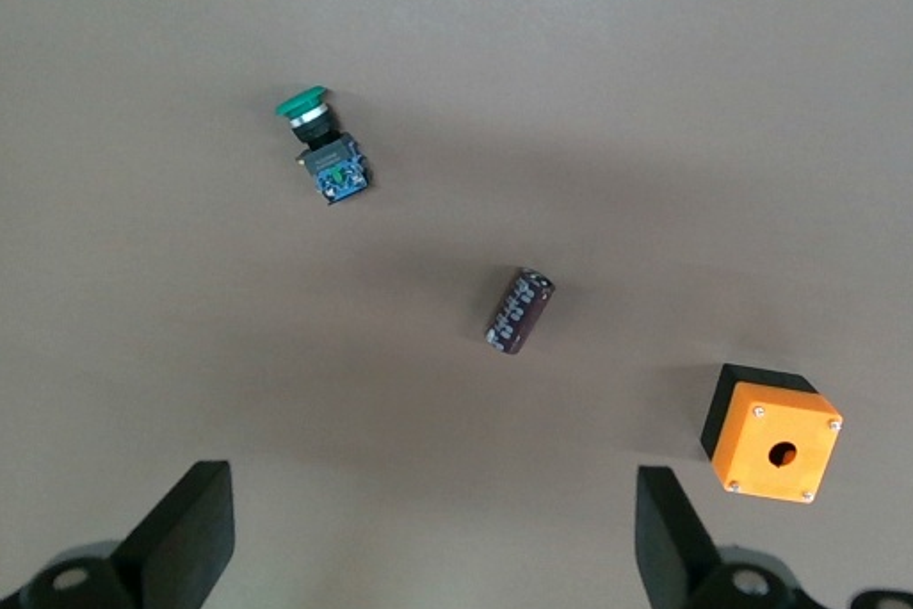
Straight-line range from the fingertips to the green cap at x=301, y=104: 36.4 cm.
Distance from the fingertips to the orange box at x=773, y=430: 41.7 cm.
